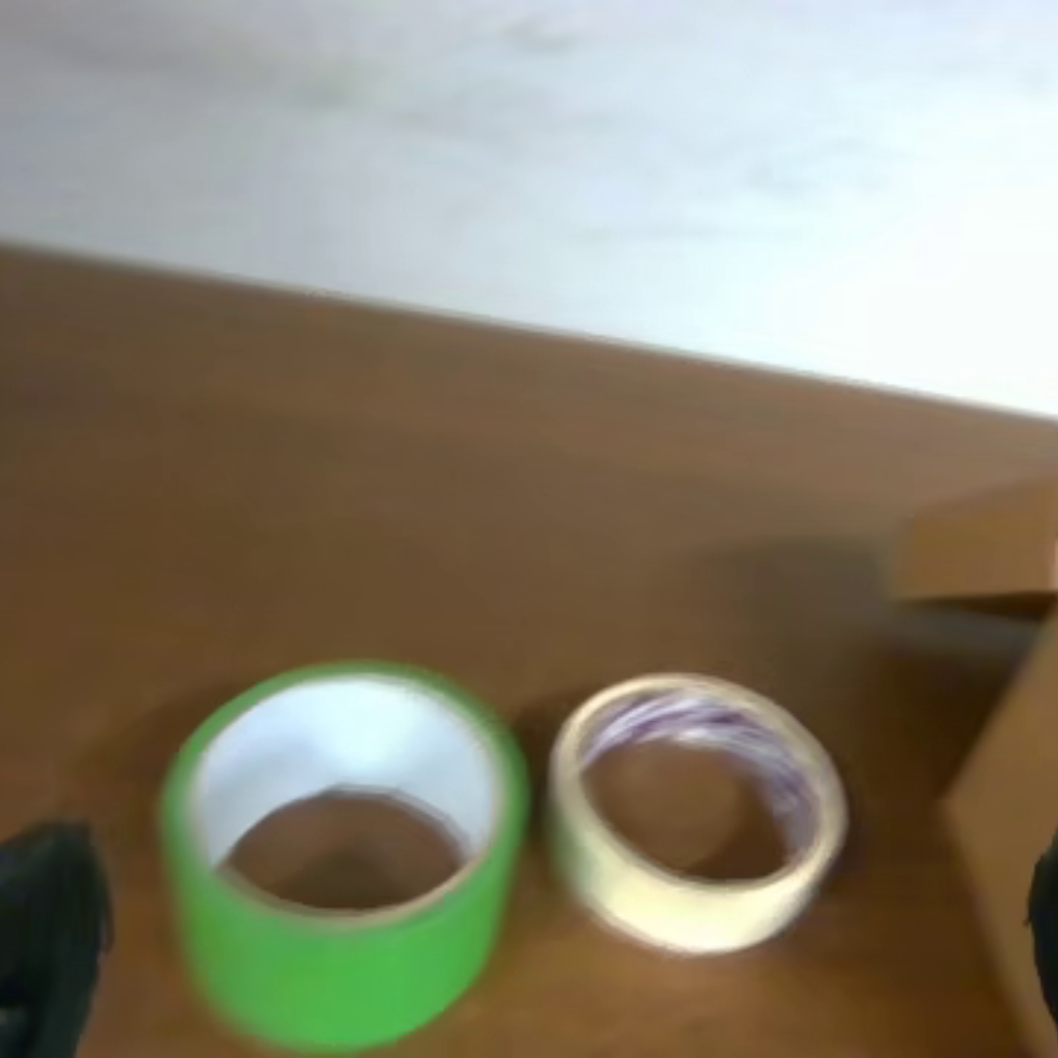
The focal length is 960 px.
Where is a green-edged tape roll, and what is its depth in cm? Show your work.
Location: (321, 980)
Edges: (166, 855), (515, 855)
Size in the image = 515 - 166 = 349 px
True size ≈ 8.3 cm
Distance from the camera = focal length × true size / size in the image = 960 × 8.3 / 349 = 22.8 cm
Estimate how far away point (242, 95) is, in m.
0.553
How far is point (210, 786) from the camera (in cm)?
25.1
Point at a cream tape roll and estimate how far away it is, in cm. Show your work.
Location: (692, 915)
Edges: (550, 767), (829, 860)
Size in the image = √((829 - 550)² + (860 - 767)²) = 294 px
True size ≈ 8.7 cm
Distance from the camera = focal length × true size / size in the image = 960 × 8.7 / 294 = 28.4 cm
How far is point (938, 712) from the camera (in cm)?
38.1
